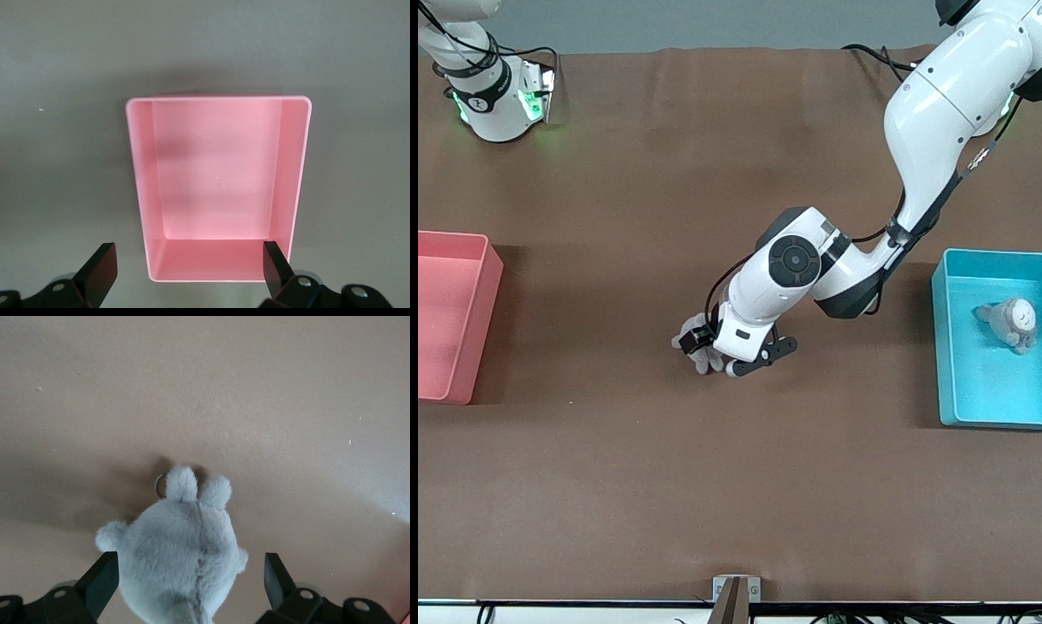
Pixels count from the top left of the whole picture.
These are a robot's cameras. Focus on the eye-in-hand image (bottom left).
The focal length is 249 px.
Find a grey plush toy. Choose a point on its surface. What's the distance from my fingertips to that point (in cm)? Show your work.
Where the fingertips would meet: at (191, 566), depth ~ 16.4 cm
Grey plush toy: at (180, 553), depth ~ 15.3 cm
Forward = object depth - fingertip depth = 15.3 - 16.4 = -1.1 cm
Right of the fingertips ~ -0.6 cm
Down from the fingertips ~ -1.2 cm
Distance = sqrt(forward**2 + right**2 + down**2) = sqrt((-1.1)**2 + (-0.6)**2 + (-1.2)**2) = 1.7 cm
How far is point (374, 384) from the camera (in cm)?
23.2
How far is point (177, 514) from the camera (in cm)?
16.5
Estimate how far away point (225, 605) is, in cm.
26.0
